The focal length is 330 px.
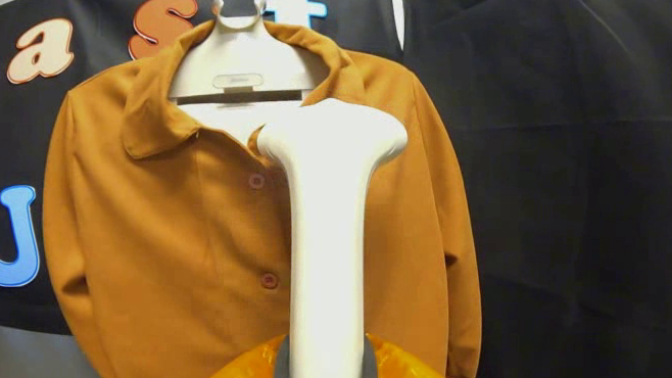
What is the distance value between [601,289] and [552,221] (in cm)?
19.1

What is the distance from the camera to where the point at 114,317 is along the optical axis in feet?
0.783

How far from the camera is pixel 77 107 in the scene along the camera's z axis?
26.1 centimetres

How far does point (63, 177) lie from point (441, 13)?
1.045 m

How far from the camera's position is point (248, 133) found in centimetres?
29.0

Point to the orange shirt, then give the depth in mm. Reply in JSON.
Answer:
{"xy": [179, 221], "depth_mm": 269}

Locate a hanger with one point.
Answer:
(240,67)

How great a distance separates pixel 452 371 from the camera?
380 millimetres

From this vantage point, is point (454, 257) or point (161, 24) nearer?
point (454, 257)

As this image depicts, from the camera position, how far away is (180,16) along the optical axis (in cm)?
77.1

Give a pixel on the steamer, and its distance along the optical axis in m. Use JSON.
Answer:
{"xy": [327, 262], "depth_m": 0.127}

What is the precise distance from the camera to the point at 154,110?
0.839 feet

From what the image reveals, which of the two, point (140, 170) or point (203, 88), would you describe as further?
point (203, 88)

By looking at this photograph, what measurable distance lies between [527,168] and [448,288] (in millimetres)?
429

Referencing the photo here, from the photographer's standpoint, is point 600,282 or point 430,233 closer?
point 430,233

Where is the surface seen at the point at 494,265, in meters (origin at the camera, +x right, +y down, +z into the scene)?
(0.373, 0.203, 0.704)

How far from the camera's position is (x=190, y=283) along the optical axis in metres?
0.265

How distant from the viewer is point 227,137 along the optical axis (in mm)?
268

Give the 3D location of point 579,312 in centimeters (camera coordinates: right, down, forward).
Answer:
(46.4, 26.4, 46.7)

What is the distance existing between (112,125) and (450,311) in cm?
43.2
